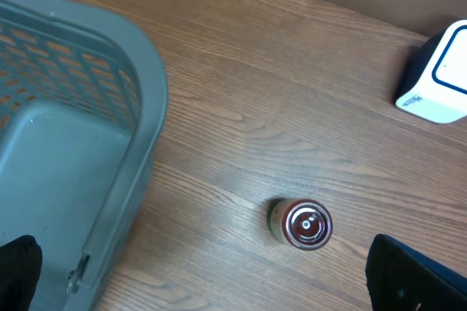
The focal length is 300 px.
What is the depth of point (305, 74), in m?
0.490
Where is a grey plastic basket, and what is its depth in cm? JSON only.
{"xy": [35, 86], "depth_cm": 40.0}
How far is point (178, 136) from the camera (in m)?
0.474
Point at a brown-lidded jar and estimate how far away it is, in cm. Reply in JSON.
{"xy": [299, 217], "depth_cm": 36.5}
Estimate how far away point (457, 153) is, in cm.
46.2
